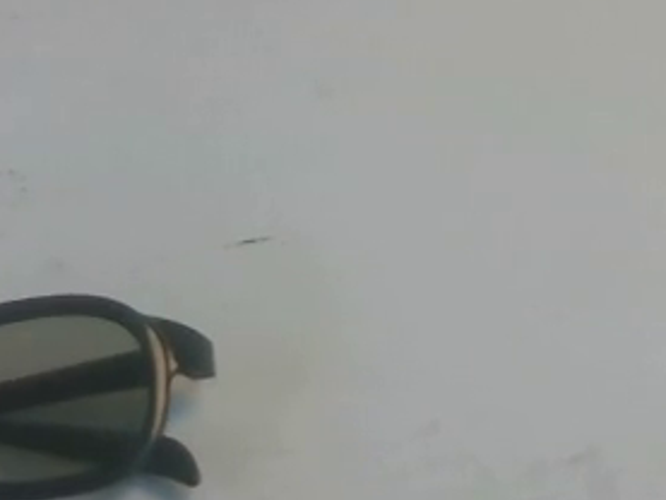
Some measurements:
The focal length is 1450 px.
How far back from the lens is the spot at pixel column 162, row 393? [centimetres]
30.9
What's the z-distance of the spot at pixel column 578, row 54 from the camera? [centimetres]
42.0
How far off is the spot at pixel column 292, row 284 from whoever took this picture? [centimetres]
36.3
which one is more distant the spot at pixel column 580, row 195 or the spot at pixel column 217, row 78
spot at pixel column 217, row 78
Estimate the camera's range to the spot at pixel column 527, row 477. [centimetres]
30.3
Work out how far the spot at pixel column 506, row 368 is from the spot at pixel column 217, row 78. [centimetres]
15.6
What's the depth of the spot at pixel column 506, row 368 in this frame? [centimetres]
32.9
